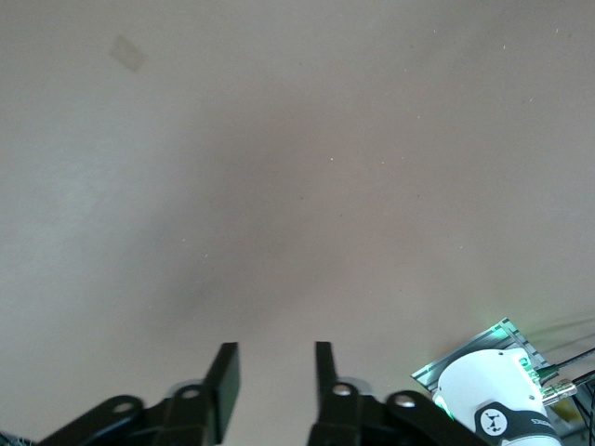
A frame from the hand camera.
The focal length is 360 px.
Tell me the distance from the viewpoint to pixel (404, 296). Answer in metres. 0.552m or so.
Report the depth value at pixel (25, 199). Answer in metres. About 0.432m.
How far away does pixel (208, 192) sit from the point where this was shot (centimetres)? Maybe 44.3cm.
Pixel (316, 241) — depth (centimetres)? 49.0cm from the camera.
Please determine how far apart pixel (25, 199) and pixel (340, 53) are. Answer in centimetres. About 40.7cm.
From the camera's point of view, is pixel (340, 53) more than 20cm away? yes
